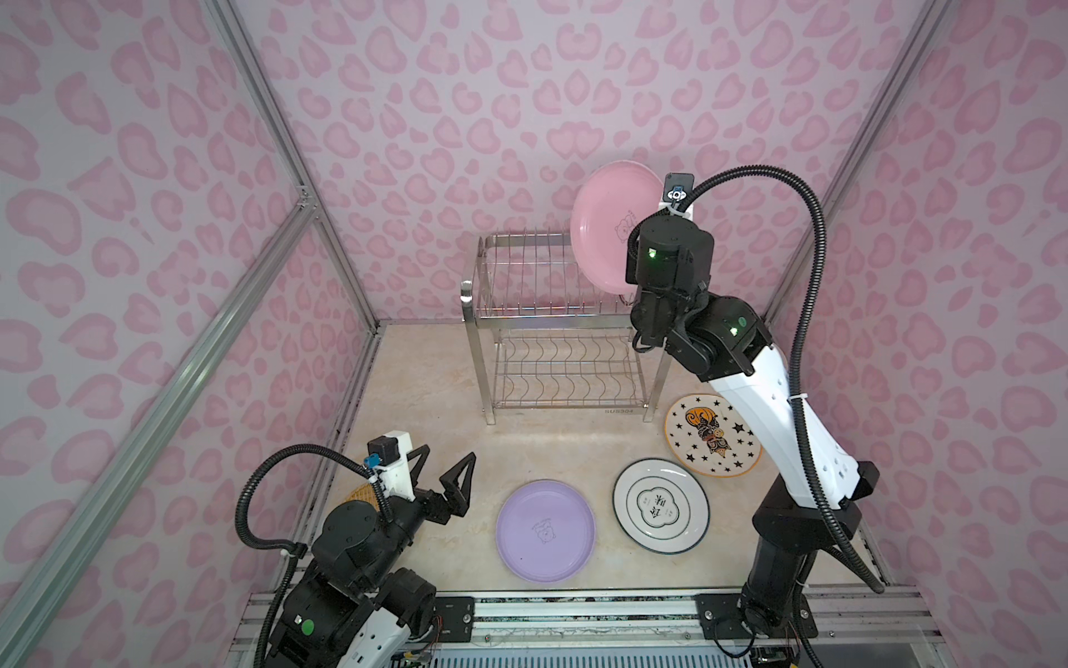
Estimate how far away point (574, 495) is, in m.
0.874
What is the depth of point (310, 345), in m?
0.985
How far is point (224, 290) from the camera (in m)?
0.730
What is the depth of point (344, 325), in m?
1.135
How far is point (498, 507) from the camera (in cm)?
88.6
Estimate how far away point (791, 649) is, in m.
0.720
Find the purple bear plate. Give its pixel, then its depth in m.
(546, 530), 0.847 m
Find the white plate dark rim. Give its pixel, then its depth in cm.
(658, 503), 88.2 cm
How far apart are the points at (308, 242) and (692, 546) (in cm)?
106.5
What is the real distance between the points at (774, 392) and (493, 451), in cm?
68.6
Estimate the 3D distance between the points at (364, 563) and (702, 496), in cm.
66.8
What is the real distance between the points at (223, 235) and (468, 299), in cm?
44.3
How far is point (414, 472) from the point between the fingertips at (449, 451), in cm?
6.6
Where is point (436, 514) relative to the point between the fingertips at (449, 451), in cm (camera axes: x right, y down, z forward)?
0.2, 6.6, -8.6
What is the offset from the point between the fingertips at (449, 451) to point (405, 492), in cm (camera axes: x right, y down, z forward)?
-3.5, 3.3, -10.0
